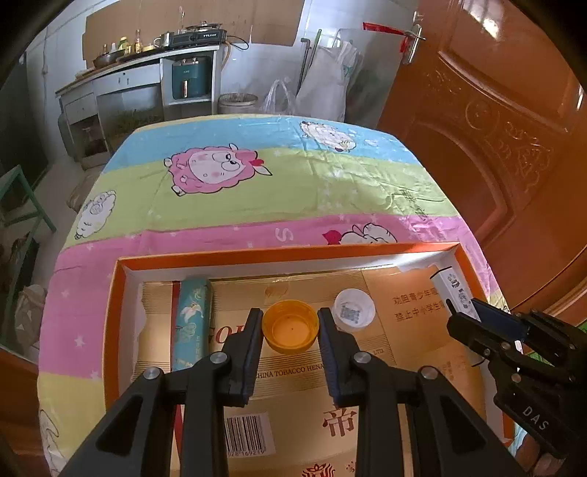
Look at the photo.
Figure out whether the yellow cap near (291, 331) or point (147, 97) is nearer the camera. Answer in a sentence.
I'd say the yellow cap near (291, 331).
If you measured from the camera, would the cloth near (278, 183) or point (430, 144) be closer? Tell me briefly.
The cloth near (278, 183), by the look of it.
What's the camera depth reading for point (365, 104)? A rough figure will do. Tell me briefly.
108 cm from the camera.
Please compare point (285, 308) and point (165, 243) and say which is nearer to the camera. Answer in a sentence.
I'd say point (285, 308).
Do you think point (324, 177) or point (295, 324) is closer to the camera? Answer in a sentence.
Point (295, 324) sits closer.
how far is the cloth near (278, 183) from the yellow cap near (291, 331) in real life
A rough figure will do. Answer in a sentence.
I get 17 cm.
